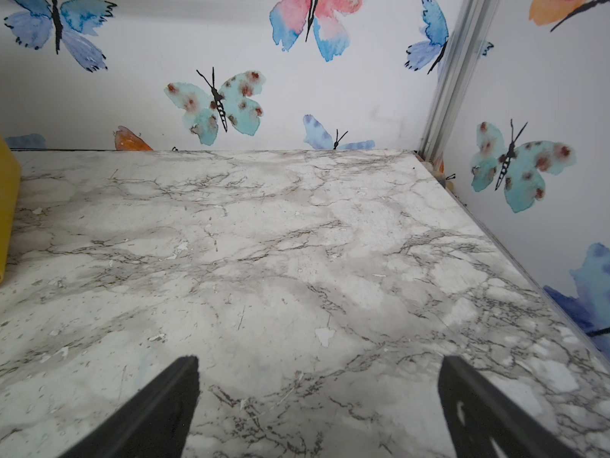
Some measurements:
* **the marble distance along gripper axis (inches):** 5.7
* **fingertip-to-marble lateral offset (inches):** 0.2 left
